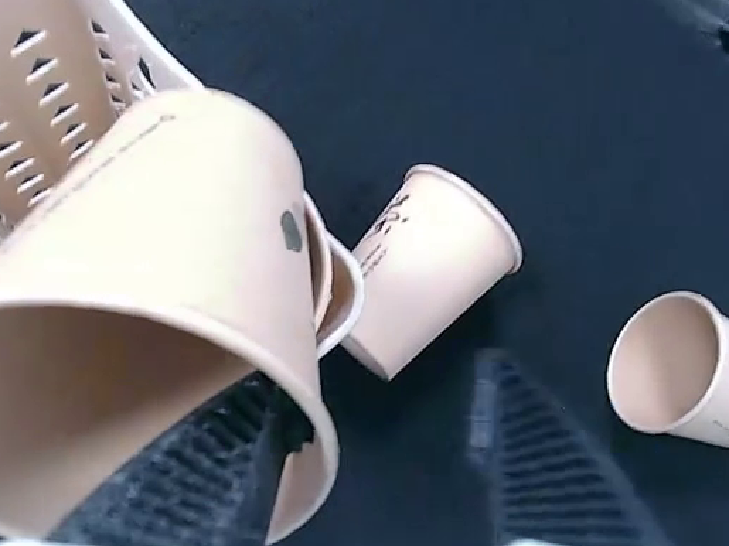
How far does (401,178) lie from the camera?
0.364 m

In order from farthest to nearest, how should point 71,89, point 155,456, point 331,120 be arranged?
point 331,120, point 71,89, point 155,456

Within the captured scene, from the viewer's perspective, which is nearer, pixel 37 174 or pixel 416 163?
pixel 37 174

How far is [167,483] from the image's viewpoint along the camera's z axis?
0.094 metres

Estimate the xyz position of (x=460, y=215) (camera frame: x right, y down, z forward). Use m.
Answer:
(0.044, -0.026, 0.292)

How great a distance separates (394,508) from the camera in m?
0.322

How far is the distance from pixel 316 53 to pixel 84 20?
0.567 feet

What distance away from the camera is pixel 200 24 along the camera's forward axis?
363 millimetres

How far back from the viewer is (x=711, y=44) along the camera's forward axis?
0.424 m

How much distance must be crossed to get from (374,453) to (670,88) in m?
0.293

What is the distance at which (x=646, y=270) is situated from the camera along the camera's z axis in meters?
0.379

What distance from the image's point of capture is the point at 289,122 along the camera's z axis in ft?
1.179

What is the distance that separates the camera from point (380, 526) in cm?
31.9

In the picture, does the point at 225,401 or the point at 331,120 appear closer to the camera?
the point at 225,401

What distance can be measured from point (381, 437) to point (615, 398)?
0.408 feet

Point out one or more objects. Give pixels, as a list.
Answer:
- tilted cup [122, 286]

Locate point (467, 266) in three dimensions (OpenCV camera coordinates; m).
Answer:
(0.047, -0.003, 0.296)

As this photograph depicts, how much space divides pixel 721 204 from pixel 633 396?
143 mm
